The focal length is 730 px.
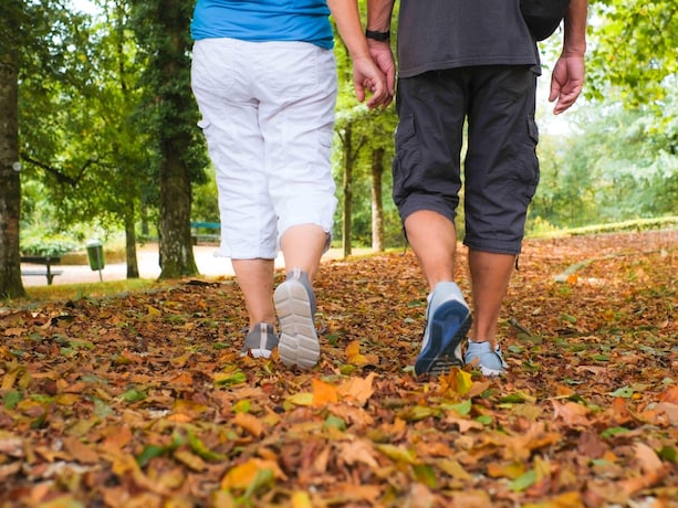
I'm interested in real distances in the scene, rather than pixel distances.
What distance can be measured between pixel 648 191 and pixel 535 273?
34.2 metres

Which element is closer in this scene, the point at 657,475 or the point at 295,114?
the point at 657,475

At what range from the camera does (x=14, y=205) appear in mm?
10661

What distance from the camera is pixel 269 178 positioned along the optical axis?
2.82m

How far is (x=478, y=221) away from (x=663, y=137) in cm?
3682

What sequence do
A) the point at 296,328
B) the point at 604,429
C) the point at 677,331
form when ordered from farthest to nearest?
1. the point at 677,331
2. the point at 296,328
3. the point at 604,429

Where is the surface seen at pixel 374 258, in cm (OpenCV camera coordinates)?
(59, 8, 1215)

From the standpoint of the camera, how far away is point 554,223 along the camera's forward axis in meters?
50.1

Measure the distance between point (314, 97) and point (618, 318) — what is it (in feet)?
11.2

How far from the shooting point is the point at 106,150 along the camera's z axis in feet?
50.0

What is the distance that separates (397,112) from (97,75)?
10.7 meters

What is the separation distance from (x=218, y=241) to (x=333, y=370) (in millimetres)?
32483

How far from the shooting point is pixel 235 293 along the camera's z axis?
6.29 meters

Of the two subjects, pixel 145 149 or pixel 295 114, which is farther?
pixel 145 149

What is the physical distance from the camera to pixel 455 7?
100 inches

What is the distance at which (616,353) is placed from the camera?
136 inches

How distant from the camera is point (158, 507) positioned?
51.6 inches

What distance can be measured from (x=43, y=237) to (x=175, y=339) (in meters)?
29.7

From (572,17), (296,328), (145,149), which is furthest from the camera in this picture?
(145,149)

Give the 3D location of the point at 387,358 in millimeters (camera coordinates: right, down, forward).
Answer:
(204, 438, 3041)

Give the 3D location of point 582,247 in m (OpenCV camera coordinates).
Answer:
(5.40, -0.14, 16.00)

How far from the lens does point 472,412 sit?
6.45 ft

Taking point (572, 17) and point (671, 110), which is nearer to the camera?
point (572, 17)
